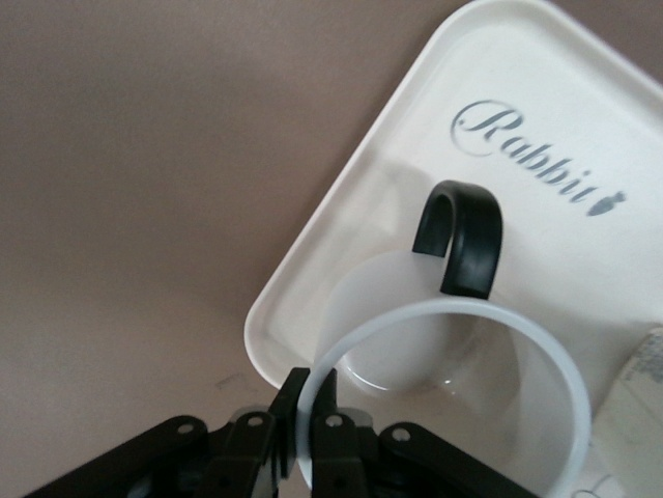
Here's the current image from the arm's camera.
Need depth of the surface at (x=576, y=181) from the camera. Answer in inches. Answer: I'd estimate 7.3 inches.
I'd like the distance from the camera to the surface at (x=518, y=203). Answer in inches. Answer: Somewhere near 7.5 inches.
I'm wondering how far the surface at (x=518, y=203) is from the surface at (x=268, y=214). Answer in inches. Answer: Around 4.9 inches, point to point.
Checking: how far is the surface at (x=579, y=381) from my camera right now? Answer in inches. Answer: Approximately 4.9 inches.
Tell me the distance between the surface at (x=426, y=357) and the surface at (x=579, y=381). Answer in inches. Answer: ~3.2 inches
